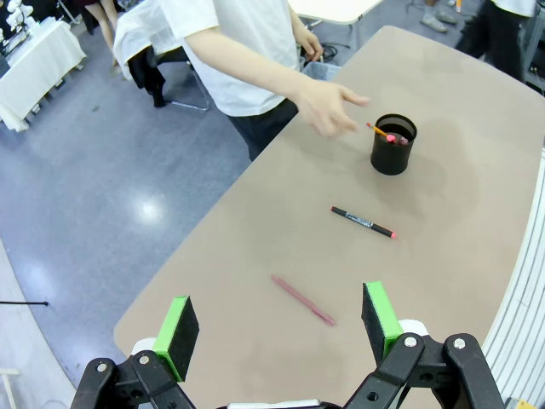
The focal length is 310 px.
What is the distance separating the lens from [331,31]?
7.800 ft

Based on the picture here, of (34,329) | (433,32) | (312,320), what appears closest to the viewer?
(312,320)

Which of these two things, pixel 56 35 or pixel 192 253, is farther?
pixel 56 35

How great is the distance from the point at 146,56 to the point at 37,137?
5.979ft

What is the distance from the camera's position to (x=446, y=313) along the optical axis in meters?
0.468

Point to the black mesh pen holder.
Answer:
[392,146]

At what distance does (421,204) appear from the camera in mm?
571

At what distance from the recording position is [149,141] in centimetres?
213.6

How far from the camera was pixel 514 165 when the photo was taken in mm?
566

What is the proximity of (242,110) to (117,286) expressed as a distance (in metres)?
1.342

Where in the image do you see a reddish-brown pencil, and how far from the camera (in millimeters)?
[302, 301], 527 millimeters

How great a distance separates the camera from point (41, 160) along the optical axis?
2378mm

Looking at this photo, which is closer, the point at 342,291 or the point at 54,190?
the point at 342,291

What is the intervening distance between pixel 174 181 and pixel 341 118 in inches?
62.42

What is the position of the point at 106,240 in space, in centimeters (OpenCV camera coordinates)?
(-108.1, 20.4, 179.5)

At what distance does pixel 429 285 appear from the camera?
1.633 feet

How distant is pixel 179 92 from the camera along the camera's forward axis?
2.336m

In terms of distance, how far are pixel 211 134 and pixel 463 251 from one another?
1.815m

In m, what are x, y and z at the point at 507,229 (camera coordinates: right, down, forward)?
(0.485, 0.042, 0.507)
